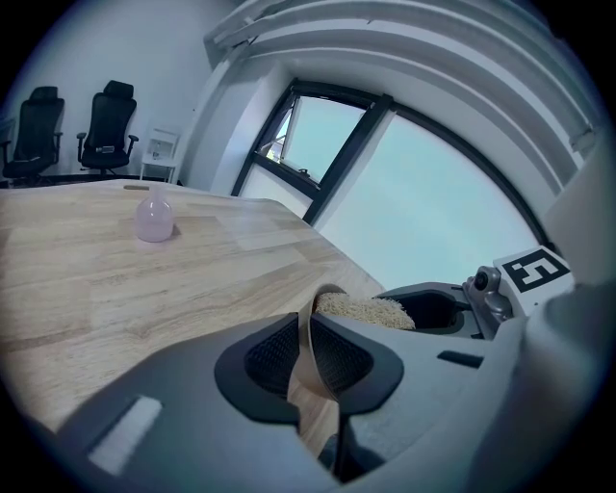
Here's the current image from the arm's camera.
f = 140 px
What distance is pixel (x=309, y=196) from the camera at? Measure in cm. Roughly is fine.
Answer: roughly 107 centimeters
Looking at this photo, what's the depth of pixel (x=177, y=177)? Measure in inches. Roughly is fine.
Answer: roughly 53 inches
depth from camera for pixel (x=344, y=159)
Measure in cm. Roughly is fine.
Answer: roughly 89 centimeters
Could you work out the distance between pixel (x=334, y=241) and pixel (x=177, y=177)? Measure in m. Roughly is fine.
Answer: roughly 1.98 meters
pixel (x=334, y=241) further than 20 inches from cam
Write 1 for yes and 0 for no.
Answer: 1
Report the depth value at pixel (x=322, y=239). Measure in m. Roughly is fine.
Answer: roughly 0.73 meters
